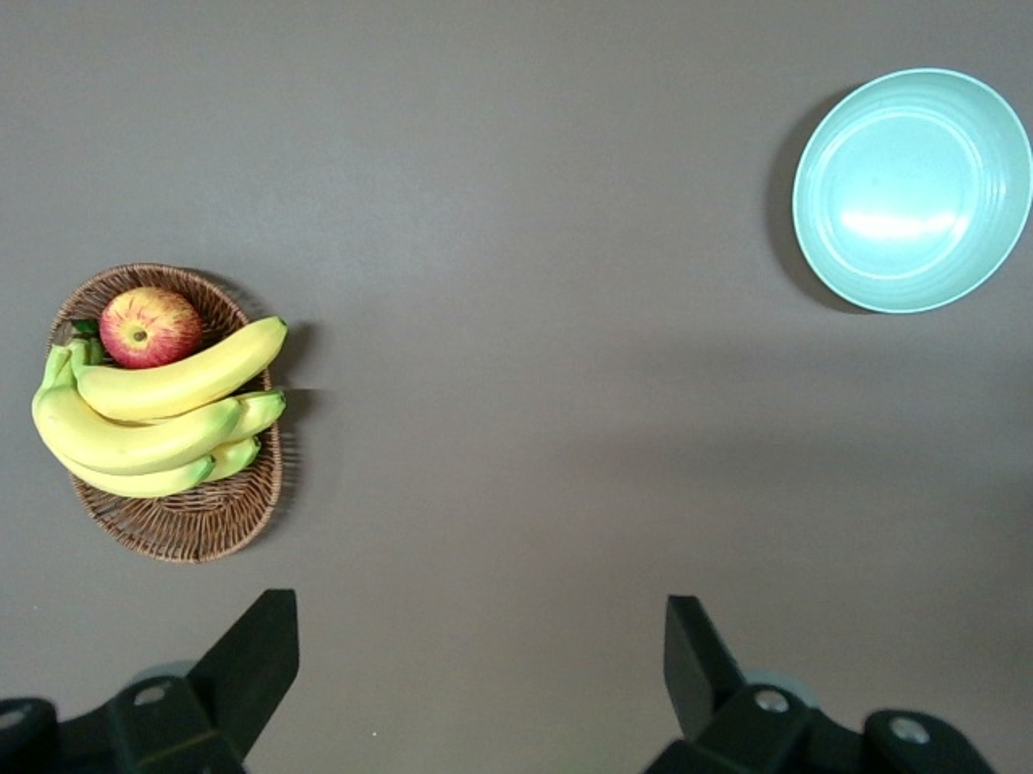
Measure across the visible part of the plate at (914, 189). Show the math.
Physical size ≈ 19.8 cm
Edge pixels: (911, 70), (911, 313)
Size in pixels = 313 − 70 = 243 px
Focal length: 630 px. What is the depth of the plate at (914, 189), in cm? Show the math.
Depth = focal length × physical size ÷ size in pixels = 630 × 19.8 ÷ 243 = 51.3 cm
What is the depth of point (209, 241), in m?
0.57
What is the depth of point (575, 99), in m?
0.54
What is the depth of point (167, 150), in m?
0.55
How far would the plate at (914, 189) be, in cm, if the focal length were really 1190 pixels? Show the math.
Depth = focal length × physical size ÷ size in pixels = 1190 × 19.8 ÷ 243 = 97.0 cm
